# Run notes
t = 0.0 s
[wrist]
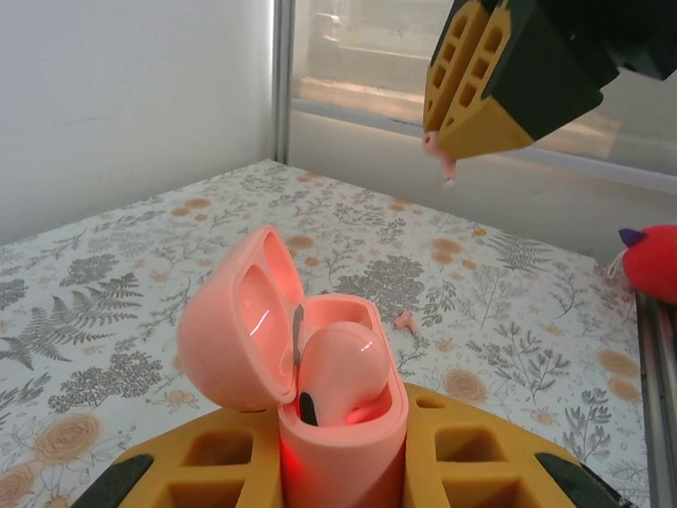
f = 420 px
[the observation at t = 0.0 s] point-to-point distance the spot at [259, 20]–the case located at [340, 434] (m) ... 0.894
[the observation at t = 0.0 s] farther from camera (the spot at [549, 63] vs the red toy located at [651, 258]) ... red toy located at [651, 258]
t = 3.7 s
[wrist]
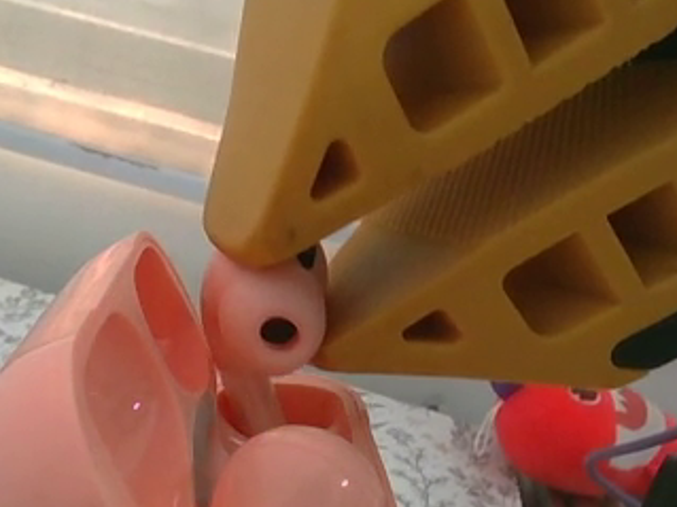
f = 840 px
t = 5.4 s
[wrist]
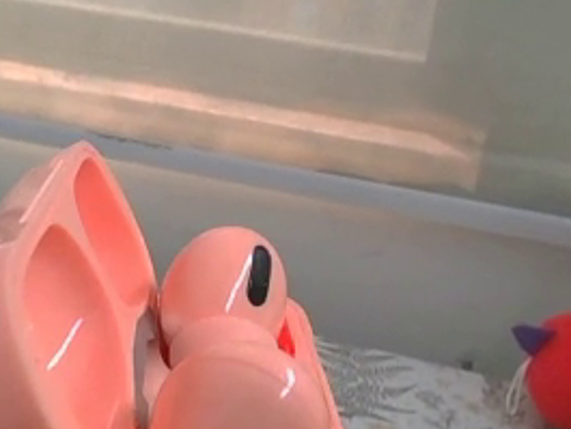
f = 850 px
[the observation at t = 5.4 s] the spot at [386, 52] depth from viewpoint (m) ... 0.801
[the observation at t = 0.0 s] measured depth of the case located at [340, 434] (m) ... 0.062
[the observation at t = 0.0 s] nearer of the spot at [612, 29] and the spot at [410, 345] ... spot at [612, 29]
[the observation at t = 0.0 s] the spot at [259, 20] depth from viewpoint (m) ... 0.801
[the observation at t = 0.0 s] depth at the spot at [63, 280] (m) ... 0.466
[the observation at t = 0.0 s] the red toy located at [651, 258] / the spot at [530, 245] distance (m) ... 0.162
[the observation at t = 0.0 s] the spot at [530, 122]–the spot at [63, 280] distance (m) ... 0.492
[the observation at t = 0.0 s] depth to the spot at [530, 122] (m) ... 0.180
